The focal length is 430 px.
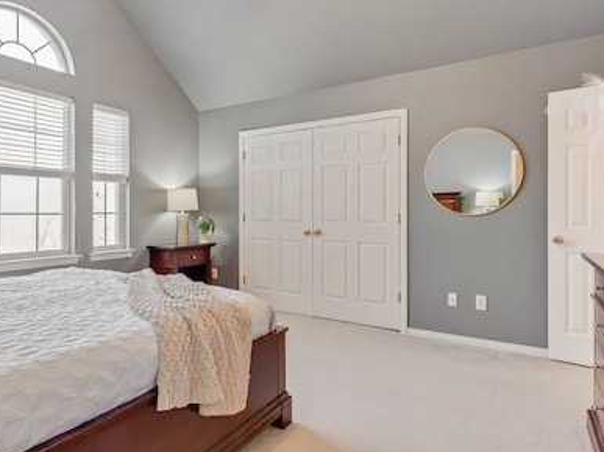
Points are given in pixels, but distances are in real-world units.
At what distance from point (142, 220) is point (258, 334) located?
9.98 feet

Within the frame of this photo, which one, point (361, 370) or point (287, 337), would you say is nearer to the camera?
point (361, 370)

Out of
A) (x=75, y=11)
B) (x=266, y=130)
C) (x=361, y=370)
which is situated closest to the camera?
(x=361, y=370)

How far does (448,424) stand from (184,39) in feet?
13.7

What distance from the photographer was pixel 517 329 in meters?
3.61

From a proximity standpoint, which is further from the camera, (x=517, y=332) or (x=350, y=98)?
(x=350, y=98)

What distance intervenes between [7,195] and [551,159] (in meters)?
4.41

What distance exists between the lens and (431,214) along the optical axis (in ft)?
12.9

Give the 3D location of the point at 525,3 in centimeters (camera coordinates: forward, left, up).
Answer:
(320, -162, 163)

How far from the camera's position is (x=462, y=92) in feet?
12.3

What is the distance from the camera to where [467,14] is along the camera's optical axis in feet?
11.1

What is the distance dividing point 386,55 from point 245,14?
4.52 feet

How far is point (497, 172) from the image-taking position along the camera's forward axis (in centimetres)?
362

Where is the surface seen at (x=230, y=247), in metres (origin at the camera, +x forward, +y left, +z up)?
(5.27, 0.89, -0.25)

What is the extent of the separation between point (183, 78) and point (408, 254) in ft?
10.5

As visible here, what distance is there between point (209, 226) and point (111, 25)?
2416 mm

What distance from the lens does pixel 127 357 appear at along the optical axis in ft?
4.92

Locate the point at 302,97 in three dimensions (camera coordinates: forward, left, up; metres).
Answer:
(4.61, 0.01, 1.39)

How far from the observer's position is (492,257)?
145 inches

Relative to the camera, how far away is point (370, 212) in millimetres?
4246

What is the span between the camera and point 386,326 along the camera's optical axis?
4.21 metres

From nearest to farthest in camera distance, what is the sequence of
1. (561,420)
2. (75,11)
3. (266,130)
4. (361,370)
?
(561,420) < (361,370) < (75,11) < (266,130)

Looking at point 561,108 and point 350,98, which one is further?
point 350,98
